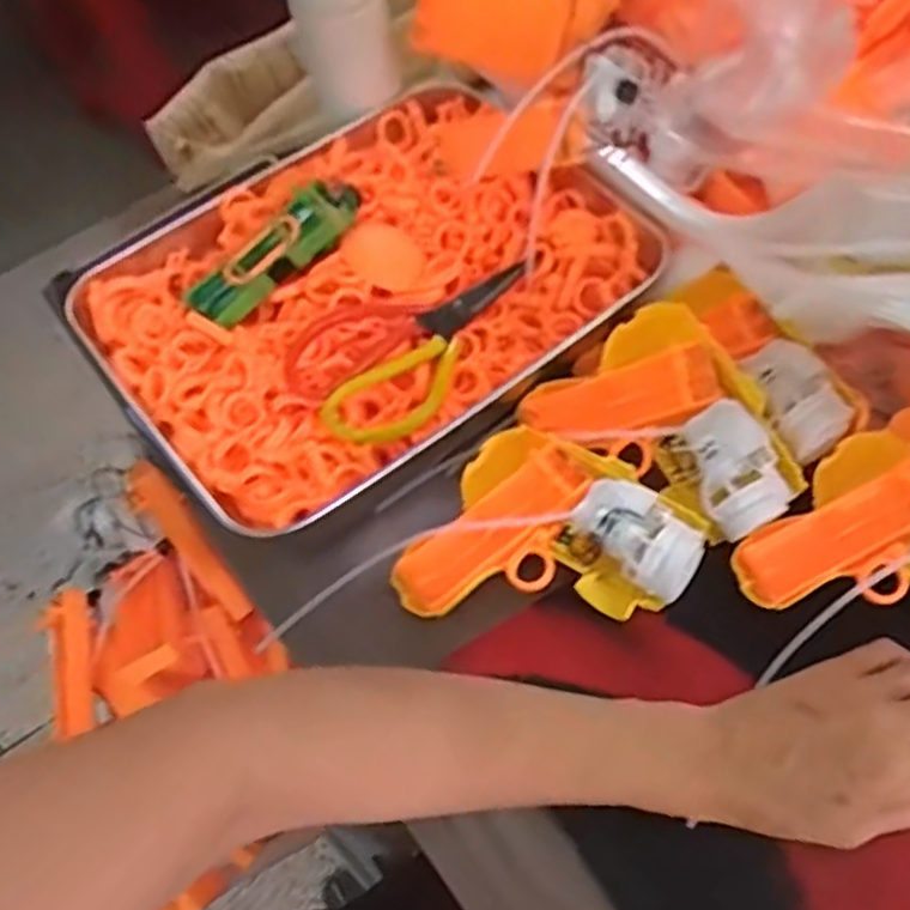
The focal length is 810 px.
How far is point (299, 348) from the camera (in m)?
0.472
